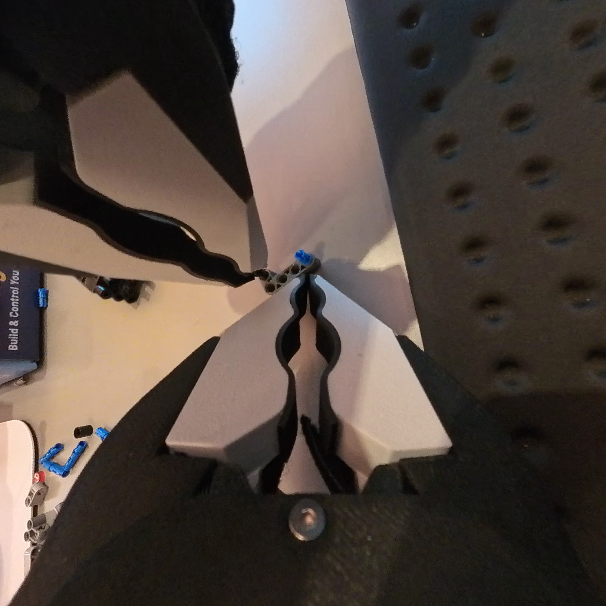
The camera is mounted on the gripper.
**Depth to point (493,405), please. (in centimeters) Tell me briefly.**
The distance between the lens and point (493,405) is 9.6 cm.

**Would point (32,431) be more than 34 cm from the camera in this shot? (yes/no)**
no

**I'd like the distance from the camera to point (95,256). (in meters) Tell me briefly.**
Point (95,256) lies at roughly 0.091 m from the camera.

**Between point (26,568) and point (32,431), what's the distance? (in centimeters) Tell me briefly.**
The estimated distance from point (32,431) to point (26,568) is 9.1 cm.

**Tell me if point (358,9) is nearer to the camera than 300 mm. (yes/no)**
yes

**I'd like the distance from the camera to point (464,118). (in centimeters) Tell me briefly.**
Point (464,118) is at a depth of 11.5 cm.

